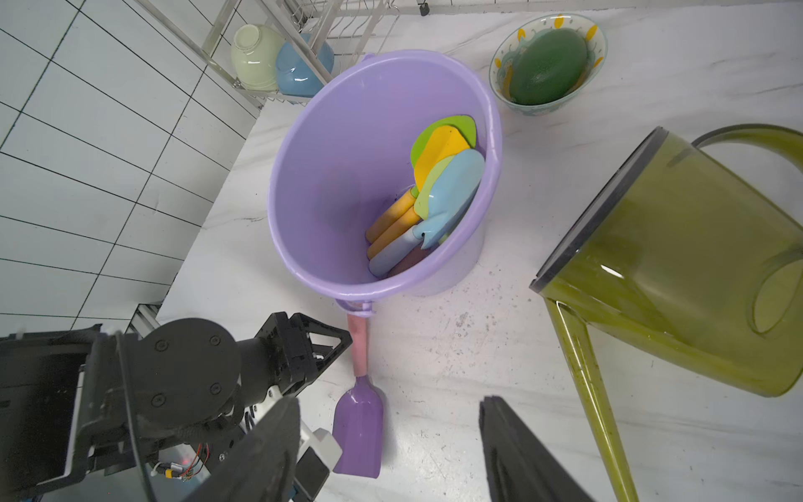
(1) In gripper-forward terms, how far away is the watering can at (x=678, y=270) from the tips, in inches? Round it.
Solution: Around 4 in forward.
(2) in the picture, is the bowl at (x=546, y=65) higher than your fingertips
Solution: Yes.
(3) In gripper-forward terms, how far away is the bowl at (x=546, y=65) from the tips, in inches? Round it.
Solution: Around 12 in forward.
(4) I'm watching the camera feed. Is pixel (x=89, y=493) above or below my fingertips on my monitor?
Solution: In the image, pixel (x=89, y=493) is below the fingertips.
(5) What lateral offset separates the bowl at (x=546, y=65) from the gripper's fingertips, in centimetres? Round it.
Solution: Something like 17 cm to the right.
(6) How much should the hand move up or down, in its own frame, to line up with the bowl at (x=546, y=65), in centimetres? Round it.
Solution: Move 12 cm up.
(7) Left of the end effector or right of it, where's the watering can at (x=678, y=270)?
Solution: My answer: right.
